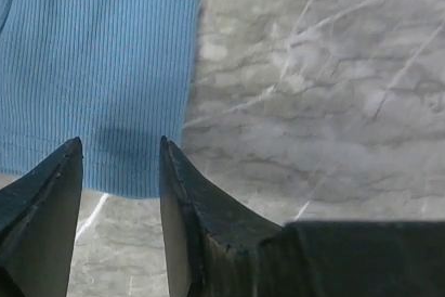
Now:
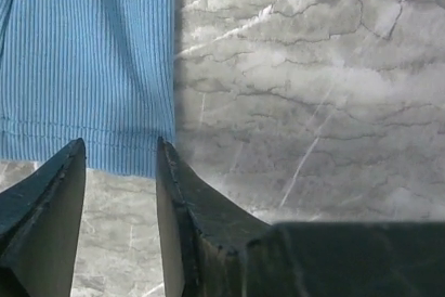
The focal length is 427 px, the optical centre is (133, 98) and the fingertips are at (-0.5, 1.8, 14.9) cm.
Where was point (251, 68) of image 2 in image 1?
[253, 139]
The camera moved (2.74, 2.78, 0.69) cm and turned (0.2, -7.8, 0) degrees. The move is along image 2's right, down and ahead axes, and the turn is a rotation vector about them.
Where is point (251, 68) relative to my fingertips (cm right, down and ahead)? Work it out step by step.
In image 1: (253, 139)
Lens distortion: small
With the camera's turn undone = (253, 139) rotated by (-0.2, 7.8, 0) degrees = (319, 143)
Shift in y = 143 - 68 = 75 px
Pixels from centre = 143 - 98 = 45 px
Depth = (focal length * move down - pixels from centre * move ahead) / shift = (427 * 2.78 - 45 * 0.69) / 75 = (1187.06 - 31.05) / 75 = 1156.01 / 75 = 15.4 cm
Right of the camera = (x - centre x) * depth / focal length = (251 - 133) * 15.4 / 427 = 4.3 cm
Down from the camera = (y - centre y) * depth / focal length = (68 - 98) * 15.4 / 427 = -1.1 cm
From the fingertips = (right, down, depth) - fingertips = (4.3, -1.1, 15.4) - (-0.5, 1.8, 14.9) = (4.8, -2.9, 0.5) cm
If I closed now, would that point be between the fingertips? no
